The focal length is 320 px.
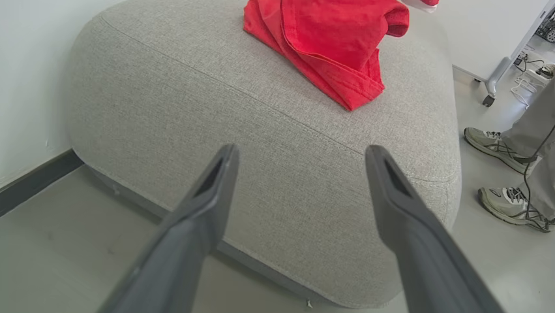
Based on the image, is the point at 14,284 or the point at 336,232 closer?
the point at 336,232

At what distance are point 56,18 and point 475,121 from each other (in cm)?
167.0

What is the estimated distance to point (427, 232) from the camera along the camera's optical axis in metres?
0.09

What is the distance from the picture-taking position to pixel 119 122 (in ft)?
1.40

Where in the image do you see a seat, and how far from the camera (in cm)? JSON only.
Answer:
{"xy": [274, 110], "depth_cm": 36.6}

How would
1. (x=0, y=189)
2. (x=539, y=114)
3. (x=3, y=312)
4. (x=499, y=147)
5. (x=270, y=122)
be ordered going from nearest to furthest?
1. (x=270, y=122)
2. (x=3, y=312)
3. (x=0, y=189)
4. (x=539, y=114)
5. (x=499, y=147)

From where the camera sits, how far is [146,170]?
0.45 meters

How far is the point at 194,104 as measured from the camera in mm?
379

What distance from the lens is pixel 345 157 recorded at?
35.5 centimetres

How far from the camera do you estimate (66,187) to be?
587 millimetres

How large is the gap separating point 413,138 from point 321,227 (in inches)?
6.20

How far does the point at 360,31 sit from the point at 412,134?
143 mm

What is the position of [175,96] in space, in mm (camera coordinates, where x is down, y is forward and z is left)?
(-72, 382, 121)

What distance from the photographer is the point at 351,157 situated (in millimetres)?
354

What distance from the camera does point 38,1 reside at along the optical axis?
15.94 inches

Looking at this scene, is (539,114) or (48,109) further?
(539,114)

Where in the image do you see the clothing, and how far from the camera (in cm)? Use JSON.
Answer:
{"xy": [327, 31], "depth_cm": 38.0}

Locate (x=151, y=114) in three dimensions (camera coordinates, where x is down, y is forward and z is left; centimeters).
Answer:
(-5.2, 40.0, 15.6)

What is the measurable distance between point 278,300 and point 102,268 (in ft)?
0.94

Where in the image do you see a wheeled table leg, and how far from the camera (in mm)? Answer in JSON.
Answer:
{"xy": [502, 71], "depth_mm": 1883}
